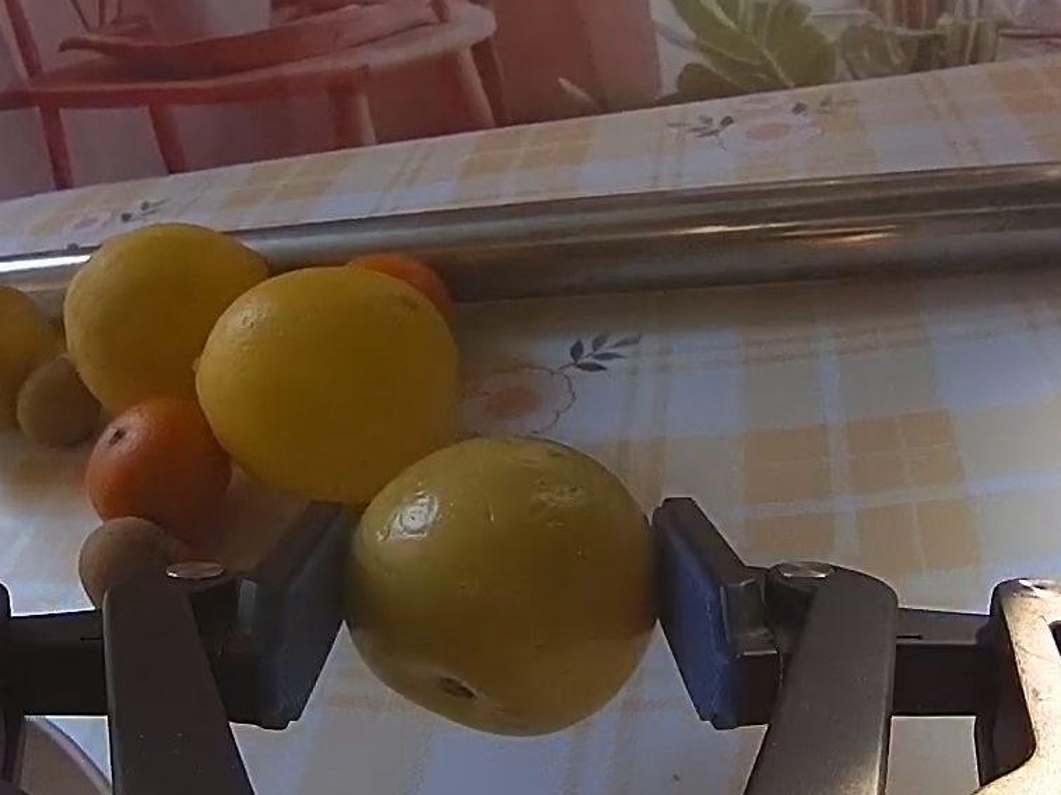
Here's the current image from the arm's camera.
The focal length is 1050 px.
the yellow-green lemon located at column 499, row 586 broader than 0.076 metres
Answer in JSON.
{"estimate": false}

